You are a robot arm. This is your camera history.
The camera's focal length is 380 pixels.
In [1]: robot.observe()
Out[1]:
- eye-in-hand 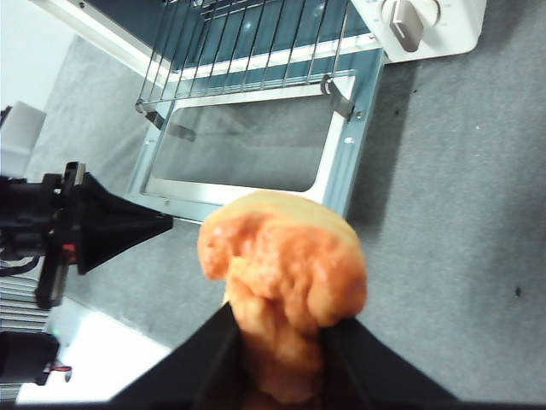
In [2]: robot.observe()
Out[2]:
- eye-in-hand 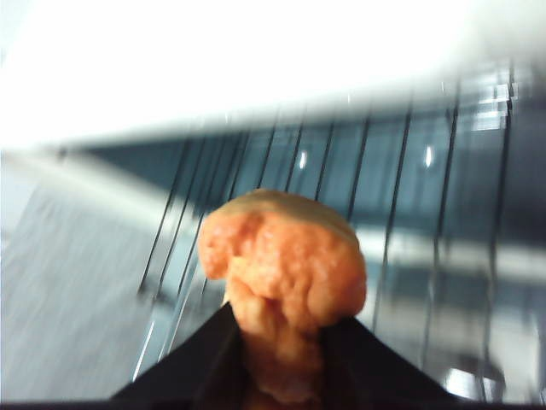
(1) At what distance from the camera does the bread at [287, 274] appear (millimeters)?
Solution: 88 mm
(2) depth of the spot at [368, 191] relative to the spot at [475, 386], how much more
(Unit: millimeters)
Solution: 49 mm
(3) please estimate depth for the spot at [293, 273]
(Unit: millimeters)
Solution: 88 mm
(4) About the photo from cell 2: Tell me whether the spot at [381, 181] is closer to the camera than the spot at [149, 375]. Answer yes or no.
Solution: no
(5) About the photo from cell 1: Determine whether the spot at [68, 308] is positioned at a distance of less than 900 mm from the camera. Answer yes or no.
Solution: yes
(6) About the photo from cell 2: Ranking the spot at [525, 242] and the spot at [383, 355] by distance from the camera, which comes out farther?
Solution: the spot at [525, 242]
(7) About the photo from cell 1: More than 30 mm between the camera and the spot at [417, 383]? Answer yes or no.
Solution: yes
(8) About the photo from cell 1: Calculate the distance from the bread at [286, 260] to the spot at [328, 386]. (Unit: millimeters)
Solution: 33 mm
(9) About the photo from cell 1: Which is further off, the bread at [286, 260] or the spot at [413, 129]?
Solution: the spot at [413, 129]
